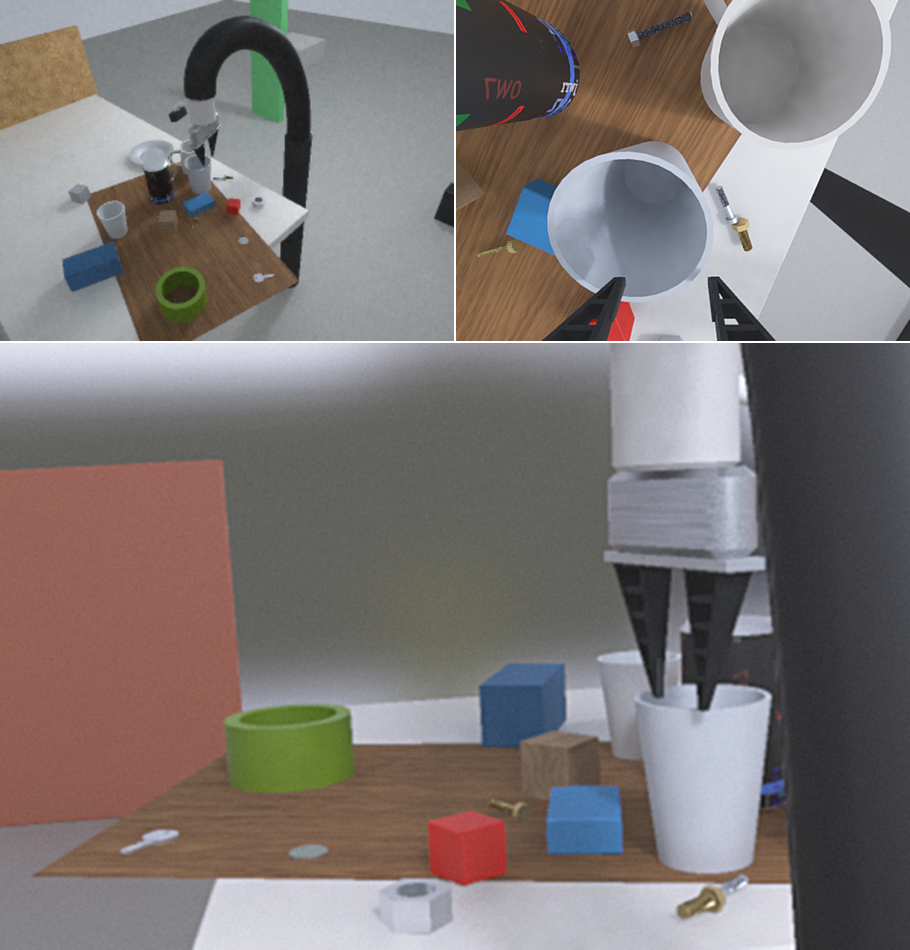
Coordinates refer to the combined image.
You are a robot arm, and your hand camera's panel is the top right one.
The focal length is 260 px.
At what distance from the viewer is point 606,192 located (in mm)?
173

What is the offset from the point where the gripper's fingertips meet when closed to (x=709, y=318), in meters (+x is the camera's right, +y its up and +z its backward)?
(0.033, -0.087, -0.124)

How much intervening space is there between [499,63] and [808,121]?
0.146 m

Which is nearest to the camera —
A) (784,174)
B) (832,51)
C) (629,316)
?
(832,51)

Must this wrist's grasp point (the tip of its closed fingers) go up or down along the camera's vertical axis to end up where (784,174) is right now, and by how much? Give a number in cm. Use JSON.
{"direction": "up", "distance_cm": 4.8}

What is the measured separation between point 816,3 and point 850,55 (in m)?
0.030

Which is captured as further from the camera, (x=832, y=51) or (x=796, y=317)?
(x=796, y=317)

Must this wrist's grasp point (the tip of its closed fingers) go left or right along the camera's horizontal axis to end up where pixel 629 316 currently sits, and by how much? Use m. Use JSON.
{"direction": "left", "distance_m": 0.040}

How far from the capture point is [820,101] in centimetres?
14.6

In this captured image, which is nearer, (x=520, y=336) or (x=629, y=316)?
(x=629, y=316)

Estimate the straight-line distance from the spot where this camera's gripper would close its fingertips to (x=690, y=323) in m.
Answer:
0.157

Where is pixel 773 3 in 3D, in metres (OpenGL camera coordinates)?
(0.046, 0.085, -0.135)

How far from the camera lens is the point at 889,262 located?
375 mm

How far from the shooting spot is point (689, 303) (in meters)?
0.244

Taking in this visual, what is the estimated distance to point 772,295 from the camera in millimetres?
1146

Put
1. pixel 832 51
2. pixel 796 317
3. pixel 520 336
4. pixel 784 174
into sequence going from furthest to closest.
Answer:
1. pixel 796 317
2. pixel 520 336
3. pixel 784 174
4. pixel 832 51

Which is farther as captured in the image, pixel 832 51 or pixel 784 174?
pixel 784 174

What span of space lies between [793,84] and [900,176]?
43.12 inches

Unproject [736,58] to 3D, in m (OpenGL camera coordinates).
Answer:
(0.037, 0.077, -0.182)

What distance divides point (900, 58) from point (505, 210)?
46.00 inches

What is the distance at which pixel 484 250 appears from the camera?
8.80 inches

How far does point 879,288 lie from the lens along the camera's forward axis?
1128mm

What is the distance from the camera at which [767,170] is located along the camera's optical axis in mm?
208

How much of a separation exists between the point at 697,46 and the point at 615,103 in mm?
71

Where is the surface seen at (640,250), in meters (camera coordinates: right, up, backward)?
(-0.026, -0.048, -0.160)

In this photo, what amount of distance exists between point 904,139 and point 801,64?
41.61 inches

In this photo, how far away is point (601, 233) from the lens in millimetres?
155
